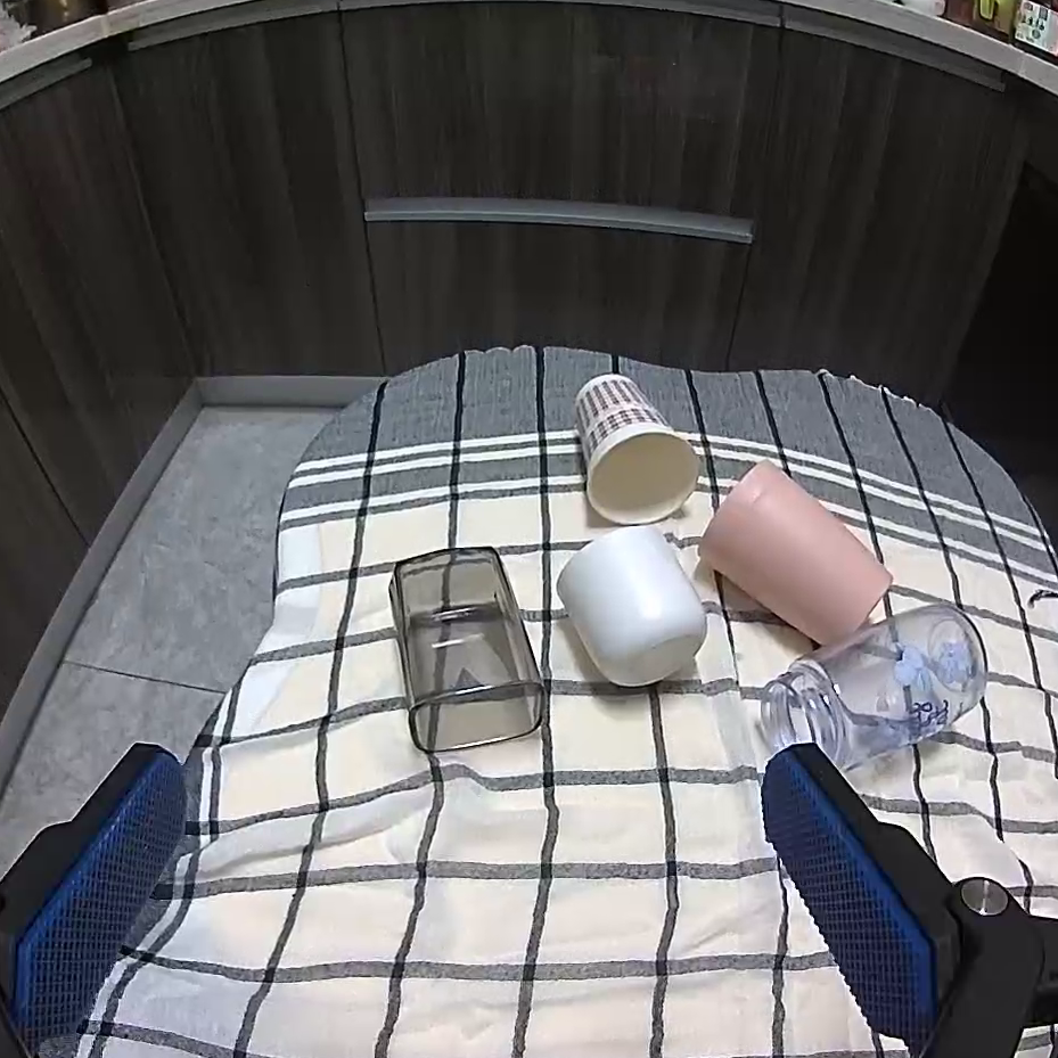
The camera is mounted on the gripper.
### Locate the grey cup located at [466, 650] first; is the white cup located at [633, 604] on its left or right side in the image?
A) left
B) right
B

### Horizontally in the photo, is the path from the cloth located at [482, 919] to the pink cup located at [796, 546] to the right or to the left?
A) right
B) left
A

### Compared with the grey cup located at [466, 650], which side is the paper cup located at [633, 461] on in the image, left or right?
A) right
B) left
A

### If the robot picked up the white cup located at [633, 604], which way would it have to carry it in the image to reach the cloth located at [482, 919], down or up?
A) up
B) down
B

